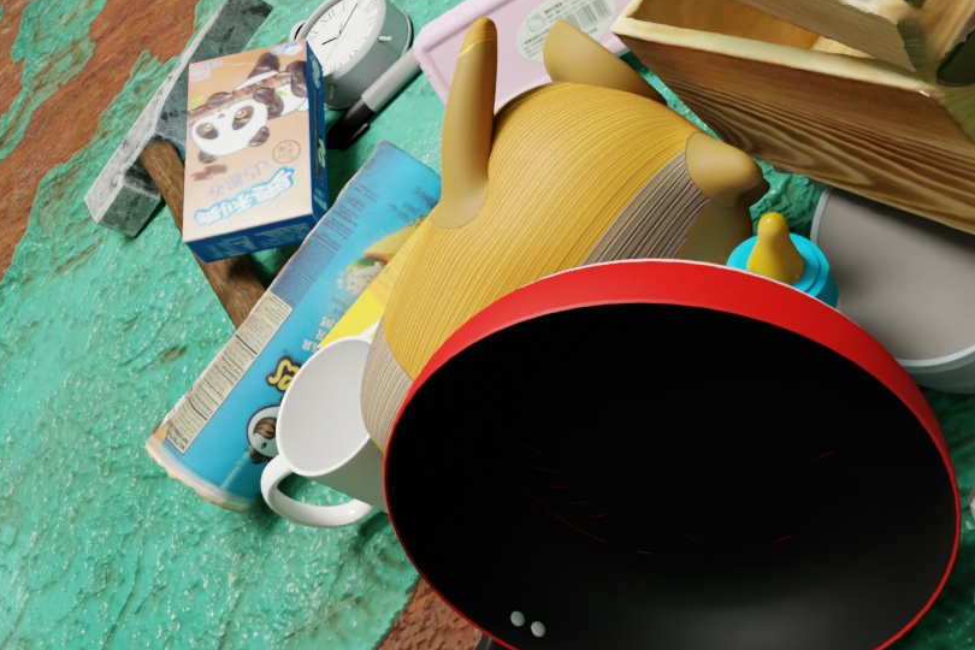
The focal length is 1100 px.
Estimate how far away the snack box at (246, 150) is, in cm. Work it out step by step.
Opposite edges: (249, 50), (249, 255)
Actual size across the view ≈ 13.9 cm
Size in pixels = 255 - 50 = 205 px
Depth = focal length × actual size / size in pixels = 1100 × 13.9 / 205 = 74.6 cm
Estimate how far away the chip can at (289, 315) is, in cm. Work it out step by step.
Opposite edges: (411, 155), (191, 486)
Actual size across the view ≈ 24.1 cm
Size in pixels = √((411 - 191)² + (486 - 155)²) = 397 px
Depth = focal length × actual size / size in pixels = 1100 × 24.1 / 397 = 66.8 cm
